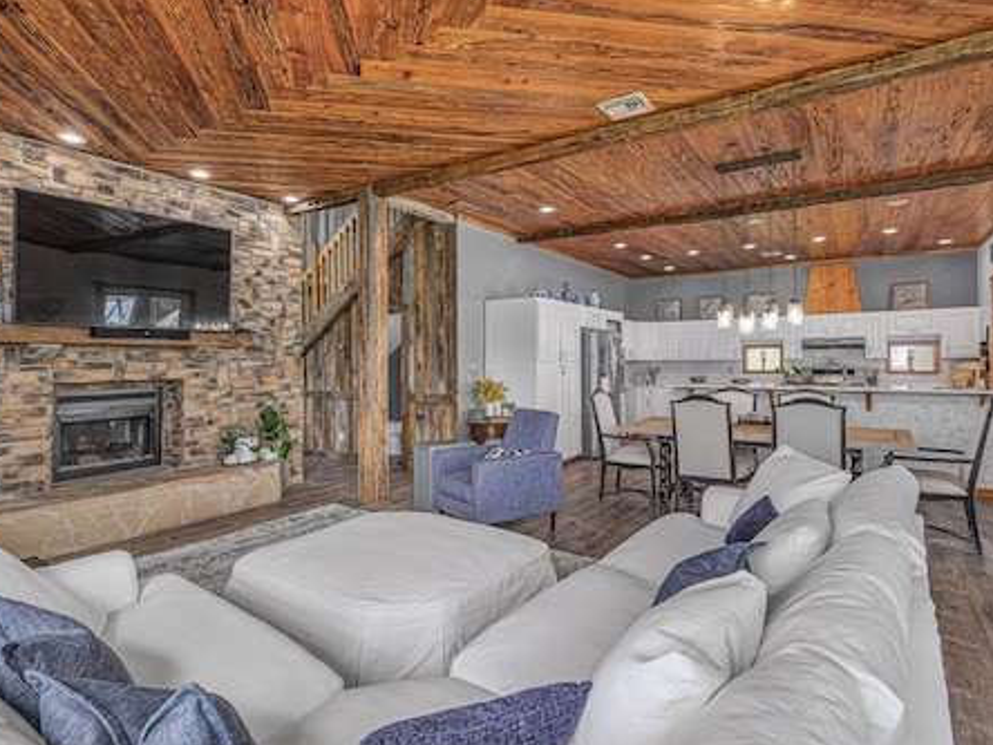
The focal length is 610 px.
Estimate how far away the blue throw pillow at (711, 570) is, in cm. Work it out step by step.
Opposite edges: (660, 584), (761, 546)
Physical size ~ 28.0 cm
Apparent size = sqrt((761 - 660)**2 + (584 - 546)**2) = 108 px
Distance from the camera = focal length * physical size / apparent size = 610 * 28.0 / 108 = 158.1 cm
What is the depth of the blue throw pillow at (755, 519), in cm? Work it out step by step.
Opposite edges: (725, 543), (772, 500)
Physical size ~ 23.0 cm
Apparent size = sqrt((772 - 725)**2 + (543 - 500)**2) = 64 px
Distance from the camera = focal length * physical size / apparent size = 610 * 23.0 / 64 = 219.2 cm
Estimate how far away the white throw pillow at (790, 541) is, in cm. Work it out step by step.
Opposite edges: (752, 573), (827, 505)
Physical size ~ 28.9 cm
Apparent size = sqrt((827 - 752)**2 + (573 - 505)**2) = 101 px
Distance from the camera = focal length * physical size / apparent size = 610 * 28.9 / 101 = 174.5 cm
